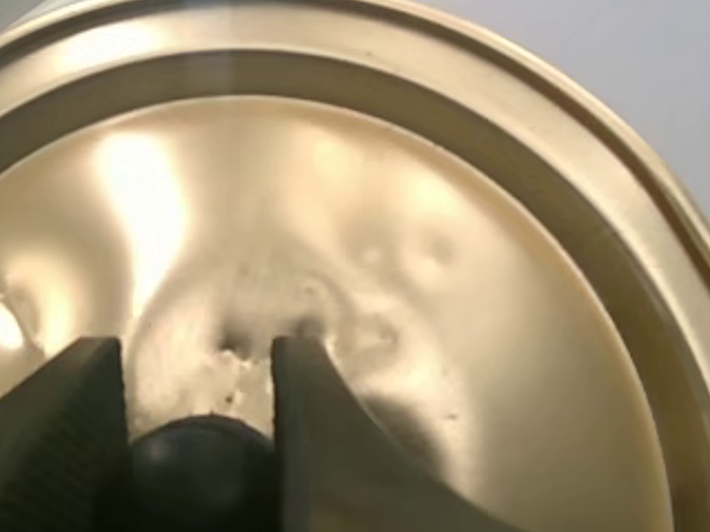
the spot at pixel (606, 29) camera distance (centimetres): 44
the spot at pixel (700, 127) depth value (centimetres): 43
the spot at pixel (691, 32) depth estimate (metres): 0.43
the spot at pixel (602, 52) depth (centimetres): 44
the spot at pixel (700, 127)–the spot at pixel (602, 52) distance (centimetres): 6
